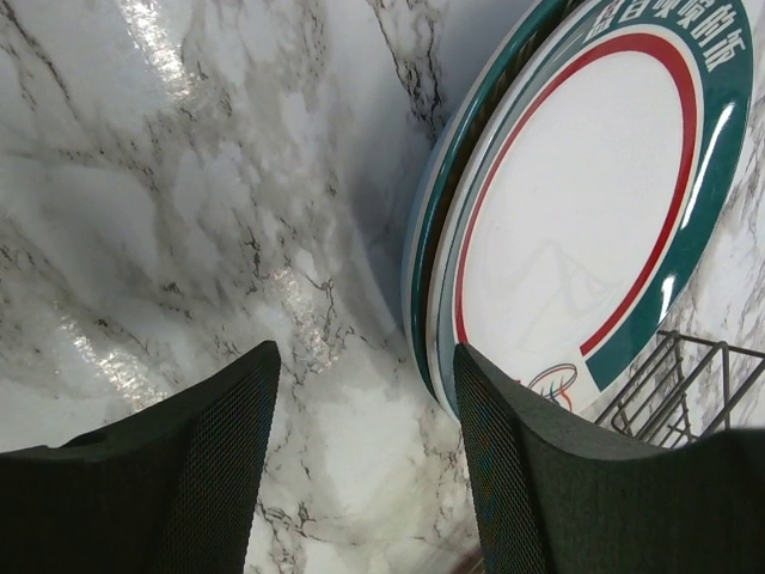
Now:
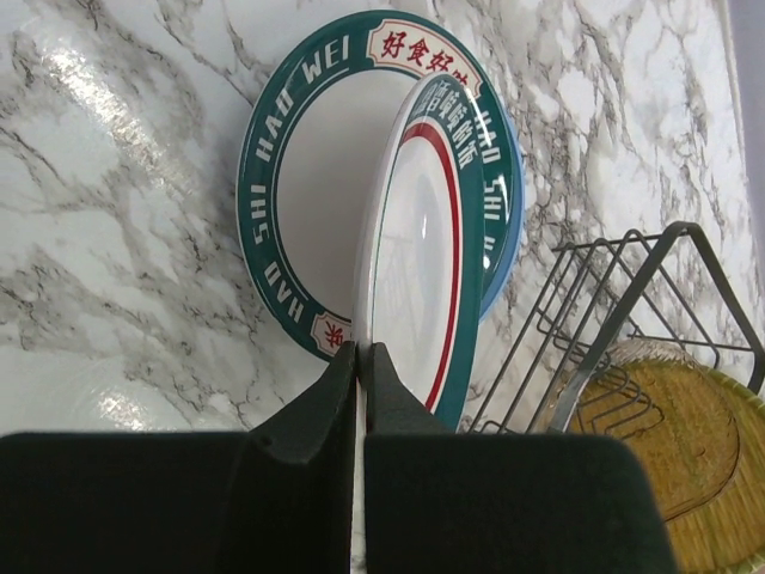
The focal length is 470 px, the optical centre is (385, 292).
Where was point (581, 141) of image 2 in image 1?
hidden
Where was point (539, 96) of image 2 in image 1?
hidden
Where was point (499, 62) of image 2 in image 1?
hidden
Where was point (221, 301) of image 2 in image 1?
[271, 340]
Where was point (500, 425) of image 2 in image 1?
hidden
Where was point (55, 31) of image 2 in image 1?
out of view
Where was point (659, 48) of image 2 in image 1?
out of view
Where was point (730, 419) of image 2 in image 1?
out of view
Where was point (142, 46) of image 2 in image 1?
out of view
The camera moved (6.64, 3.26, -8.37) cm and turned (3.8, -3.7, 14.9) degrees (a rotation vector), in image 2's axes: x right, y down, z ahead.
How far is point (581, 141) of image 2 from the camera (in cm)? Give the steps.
Match in image 1: hidden, so can't triangulate
Depth: about 40.3 cm
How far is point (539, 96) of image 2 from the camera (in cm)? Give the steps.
Match in image 1: hidden, so can't triangulate
Depth: about 36.5 cm
